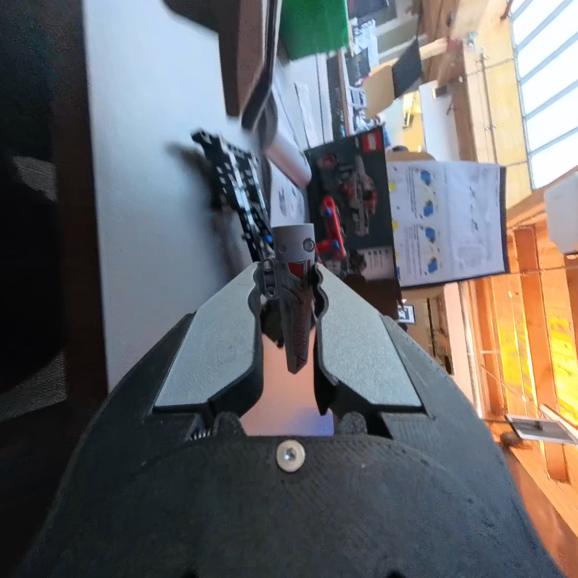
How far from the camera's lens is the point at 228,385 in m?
0.07

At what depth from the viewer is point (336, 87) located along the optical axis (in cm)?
201.1

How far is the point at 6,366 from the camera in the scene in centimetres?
8.2

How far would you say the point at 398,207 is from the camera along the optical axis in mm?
552

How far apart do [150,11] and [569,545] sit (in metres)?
6.22

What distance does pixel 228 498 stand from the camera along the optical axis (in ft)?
0.14

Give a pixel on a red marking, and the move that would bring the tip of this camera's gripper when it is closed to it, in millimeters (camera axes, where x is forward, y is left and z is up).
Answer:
(297, 270), offset (-18, -5, -4)

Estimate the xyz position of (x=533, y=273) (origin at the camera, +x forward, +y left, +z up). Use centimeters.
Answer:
(440.5, -443.8, 28.7)

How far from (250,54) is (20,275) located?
0.398 feet

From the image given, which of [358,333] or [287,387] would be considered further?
[287,387]

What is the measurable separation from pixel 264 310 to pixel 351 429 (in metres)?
0.16

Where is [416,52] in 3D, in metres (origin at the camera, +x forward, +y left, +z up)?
(1.646, -0.866, 1.606)

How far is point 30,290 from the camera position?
0.09 m

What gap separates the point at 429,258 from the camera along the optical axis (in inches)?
22.38

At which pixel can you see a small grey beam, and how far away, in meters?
(269, 278), 0.142 meters

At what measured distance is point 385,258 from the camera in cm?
41.8

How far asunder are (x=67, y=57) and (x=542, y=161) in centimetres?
721.9

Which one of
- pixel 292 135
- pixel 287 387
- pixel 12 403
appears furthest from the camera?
pixel 292 135

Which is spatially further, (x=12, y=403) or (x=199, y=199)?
(x=199, y=199)
